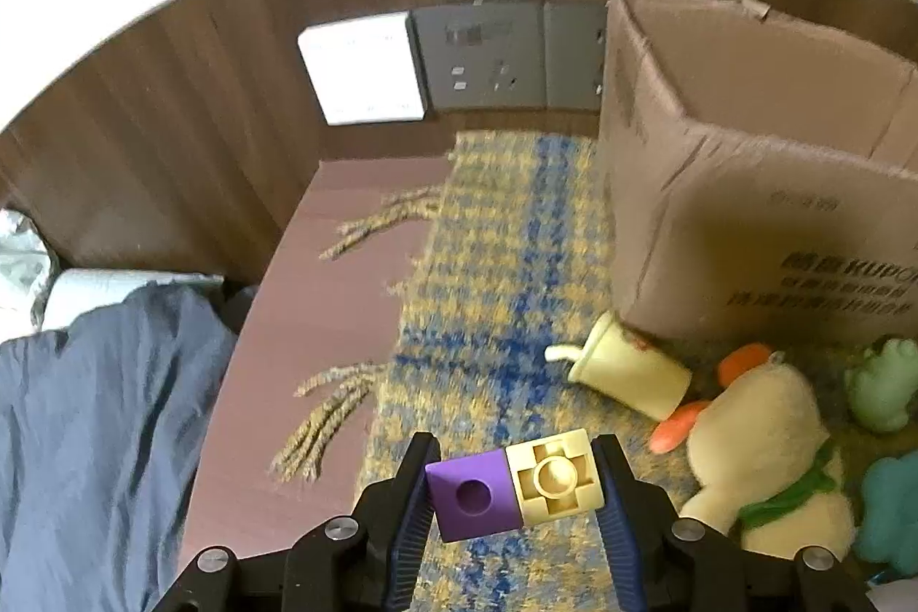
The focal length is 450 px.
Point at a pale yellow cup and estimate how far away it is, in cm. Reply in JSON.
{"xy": [614, 362], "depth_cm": 20.9}
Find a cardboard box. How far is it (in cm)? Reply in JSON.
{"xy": [796, 185], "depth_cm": 11.6}
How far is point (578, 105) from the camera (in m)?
0.272
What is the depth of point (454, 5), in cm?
21.3
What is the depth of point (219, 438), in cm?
23.5
